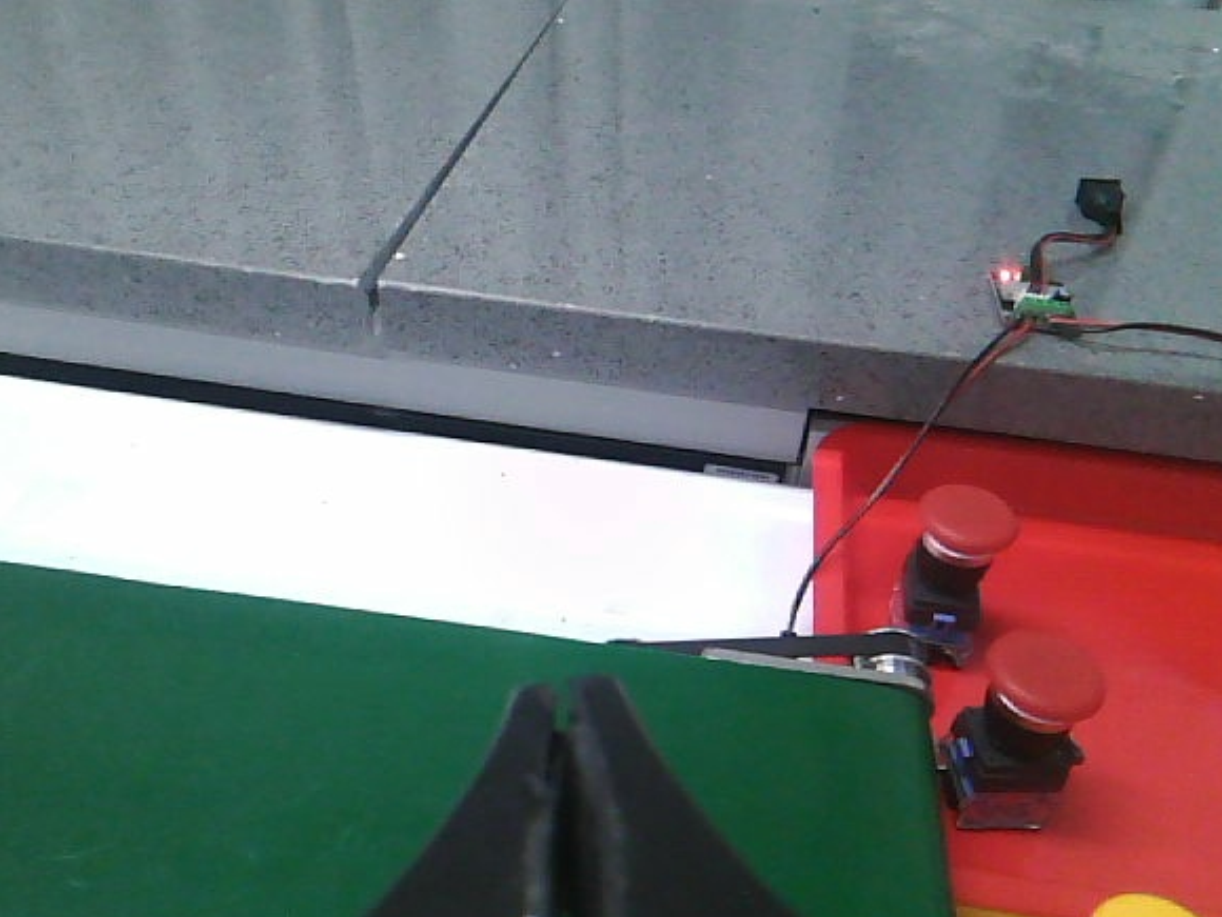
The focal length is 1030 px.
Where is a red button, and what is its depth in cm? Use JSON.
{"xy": [970, 519], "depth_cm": 40.9}
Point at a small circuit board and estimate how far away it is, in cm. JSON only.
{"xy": [1020, 298], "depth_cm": 48.3}
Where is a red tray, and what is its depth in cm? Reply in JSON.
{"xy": [1124, 561], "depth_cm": 50.2}
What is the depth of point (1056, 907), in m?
0.336
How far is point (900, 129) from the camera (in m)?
0.678
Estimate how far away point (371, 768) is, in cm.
32.6
